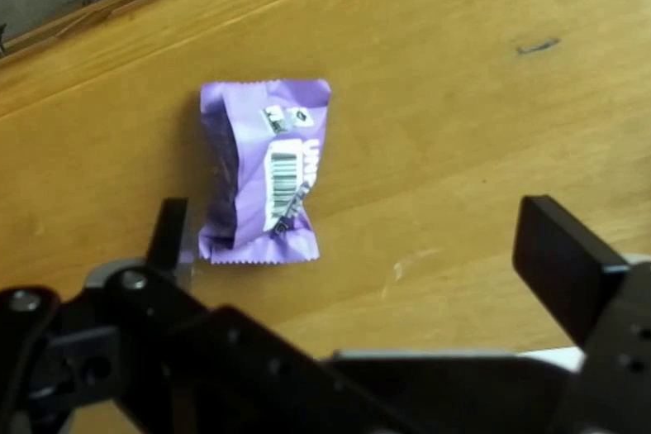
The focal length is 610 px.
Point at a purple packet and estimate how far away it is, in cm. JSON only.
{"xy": [263, 117], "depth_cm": 19.8}
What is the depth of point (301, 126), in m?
0.204
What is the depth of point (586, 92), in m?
0.217
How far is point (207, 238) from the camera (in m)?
0.218
